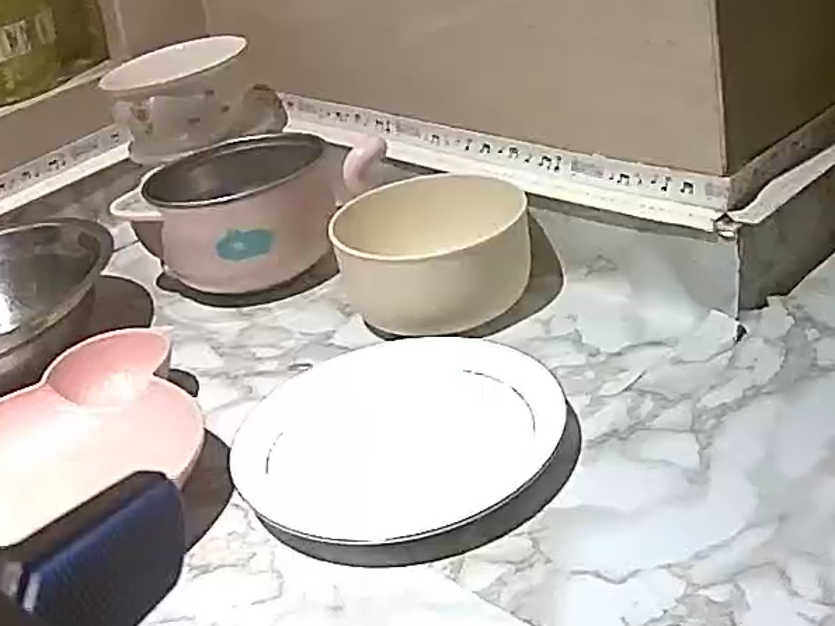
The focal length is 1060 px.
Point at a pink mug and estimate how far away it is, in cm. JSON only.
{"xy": [232, 215], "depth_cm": 60.2}
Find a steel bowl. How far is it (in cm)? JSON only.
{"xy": [4, 285], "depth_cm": 64.3}
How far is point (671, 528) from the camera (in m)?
0.41
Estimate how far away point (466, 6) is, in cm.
60.8
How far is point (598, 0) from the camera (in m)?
0.54
